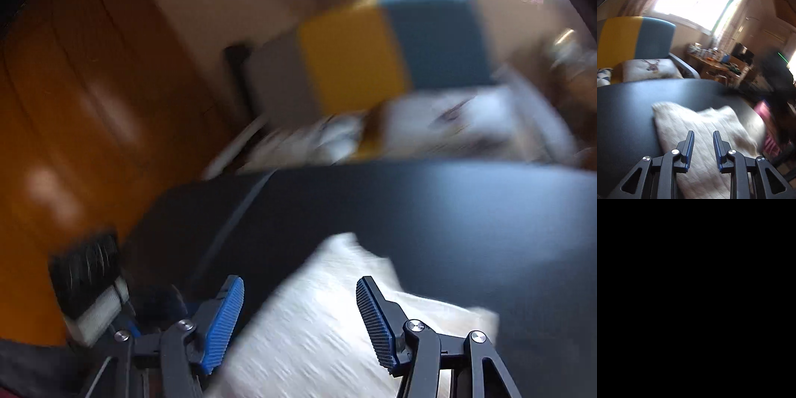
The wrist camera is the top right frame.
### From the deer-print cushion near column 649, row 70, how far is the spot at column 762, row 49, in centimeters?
294.7 cm

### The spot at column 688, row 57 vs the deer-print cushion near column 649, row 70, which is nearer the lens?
the deer-print cushion near column 649, row 70

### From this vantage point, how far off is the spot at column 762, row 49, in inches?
81.4 in

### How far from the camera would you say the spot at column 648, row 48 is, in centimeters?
75.0 cm

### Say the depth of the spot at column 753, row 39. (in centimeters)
206.7 cm

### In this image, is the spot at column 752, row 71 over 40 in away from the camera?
yep

